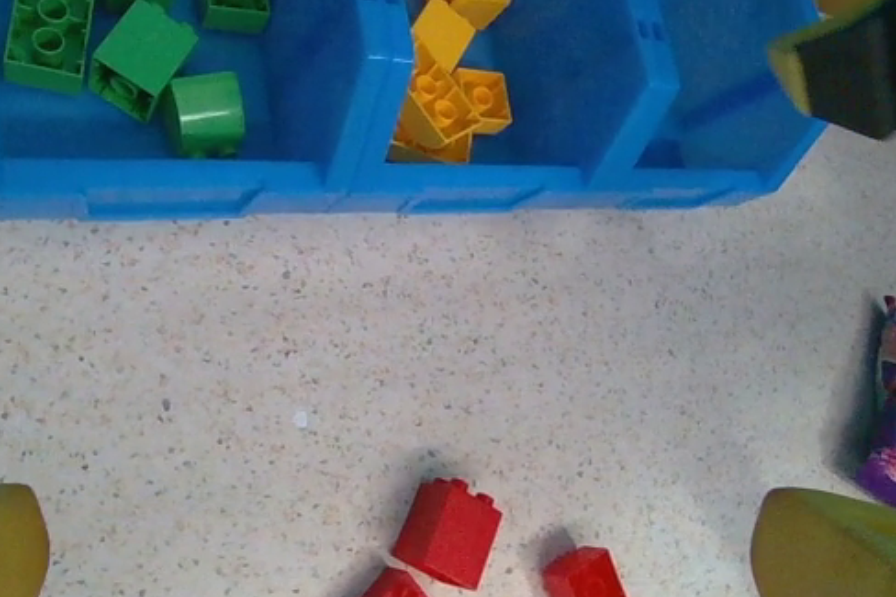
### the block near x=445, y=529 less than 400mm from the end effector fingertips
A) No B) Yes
B) Yes

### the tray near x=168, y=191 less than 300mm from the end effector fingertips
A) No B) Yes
B) Yes

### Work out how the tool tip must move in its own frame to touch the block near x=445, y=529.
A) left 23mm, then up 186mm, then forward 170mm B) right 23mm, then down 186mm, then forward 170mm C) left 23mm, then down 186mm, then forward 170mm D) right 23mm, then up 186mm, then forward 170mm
B) right 23mm, then down 186mm, then forward 170mm

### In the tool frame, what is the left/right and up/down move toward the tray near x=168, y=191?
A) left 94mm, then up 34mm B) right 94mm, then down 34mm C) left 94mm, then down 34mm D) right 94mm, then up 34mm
C) left 94mm, then down 34mm

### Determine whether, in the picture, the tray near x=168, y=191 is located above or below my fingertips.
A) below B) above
B) above

